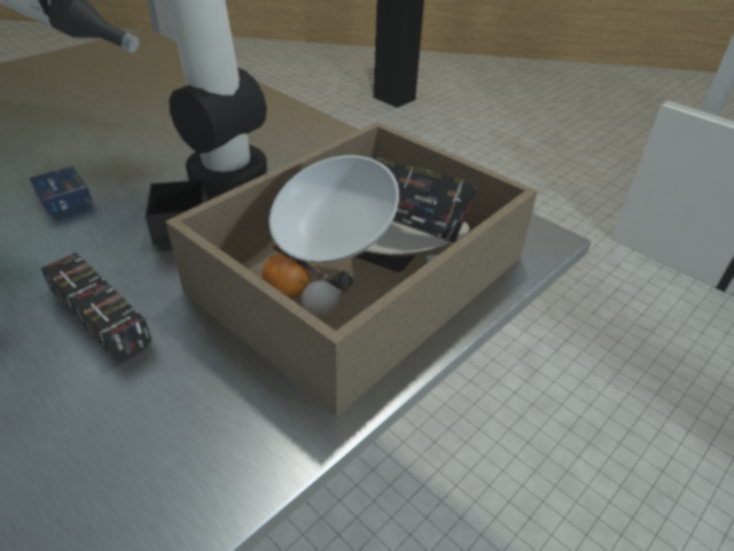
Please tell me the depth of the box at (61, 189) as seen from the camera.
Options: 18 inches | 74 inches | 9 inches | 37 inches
37 inches
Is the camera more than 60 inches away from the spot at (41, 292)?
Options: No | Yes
No
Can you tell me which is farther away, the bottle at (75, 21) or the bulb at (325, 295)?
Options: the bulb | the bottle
the bottle
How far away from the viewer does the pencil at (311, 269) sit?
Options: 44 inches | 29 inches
29 inches
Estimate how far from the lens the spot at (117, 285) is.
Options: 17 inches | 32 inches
32 inches
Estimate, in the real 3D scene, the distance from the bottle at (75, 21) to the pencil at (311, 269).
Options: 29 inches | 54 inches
29 inches
